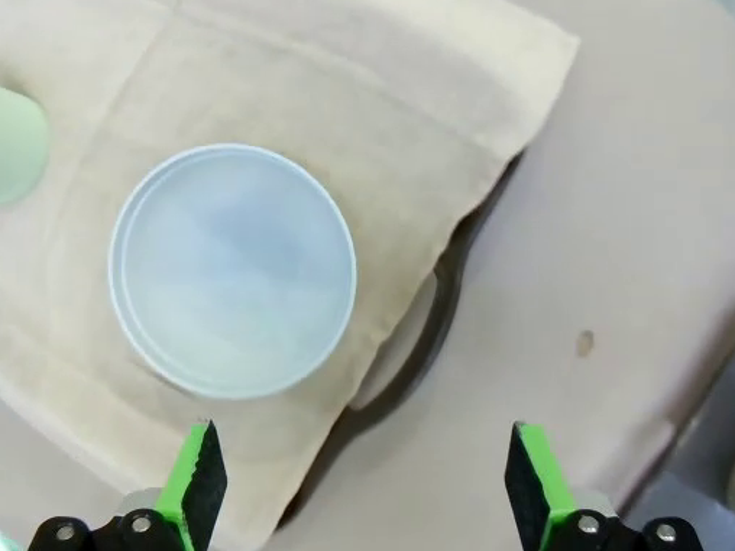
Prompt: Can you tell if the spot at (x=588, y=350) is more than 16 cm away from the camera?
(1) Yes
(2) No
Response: (1) Yes

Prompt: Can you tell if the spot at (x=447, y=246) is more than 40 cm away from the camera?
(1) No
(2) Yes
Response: (1) No

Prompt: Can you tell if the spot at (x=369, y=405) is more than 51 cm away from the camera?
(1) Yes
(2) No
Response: (2) No

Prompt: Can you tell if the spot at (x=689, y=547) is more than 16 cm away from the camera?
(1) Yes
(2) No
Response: (2) No

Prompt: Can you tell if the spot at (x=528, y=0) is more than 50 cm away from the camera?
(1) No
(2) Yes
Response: (1) No

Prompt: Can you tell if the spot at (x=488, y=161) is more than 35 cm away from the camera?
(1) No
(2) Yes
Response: (1) No

